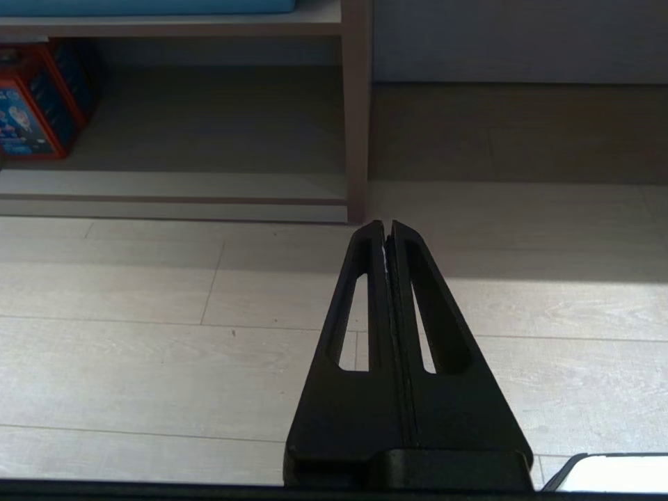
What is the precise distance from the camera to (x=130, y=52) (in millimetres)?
1217

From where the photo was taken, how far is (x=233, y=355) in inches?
31.25

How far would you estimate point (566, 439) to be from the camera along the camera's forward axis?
675 millimetres

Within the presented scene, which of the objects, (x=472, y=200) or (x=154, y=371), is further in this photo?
(x=472, y=200)

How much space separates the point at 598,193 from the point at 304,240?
0.647 meters

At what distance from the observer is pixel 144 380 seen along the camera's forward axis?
77.4cm

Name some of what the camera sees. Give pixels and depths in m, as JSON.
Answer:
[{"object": "red box", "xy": [17, 105], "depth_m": 0.918}, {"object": "pale plank floor", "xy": [107, 348], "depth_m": 0.813}]

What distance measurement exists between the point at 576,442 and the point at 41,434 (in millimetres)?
836

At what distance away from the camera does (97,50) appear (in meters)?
1.209

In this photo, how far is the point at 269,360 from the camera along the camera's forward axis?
2.573 feet

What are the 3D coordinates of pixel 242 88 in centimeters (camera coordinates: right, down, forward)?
(-22.7, -40.5, 114.5)

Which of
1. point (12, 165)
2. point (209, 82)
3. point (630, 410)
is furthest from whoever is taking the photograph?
point (209, 82)

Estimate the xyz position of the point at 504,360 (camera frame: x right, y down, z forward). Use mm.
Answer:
(290, 187, 757)

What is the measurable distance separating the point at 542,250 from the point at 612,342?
21.2cm

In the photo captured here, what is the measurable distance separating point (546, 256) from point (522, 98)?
0.516 m

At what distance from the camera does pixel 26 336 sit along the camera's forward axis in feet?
2.751

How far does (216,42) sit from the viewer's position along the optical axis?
1146 mm

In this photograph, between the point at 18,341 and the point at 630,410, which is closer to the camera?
the point at 630,410
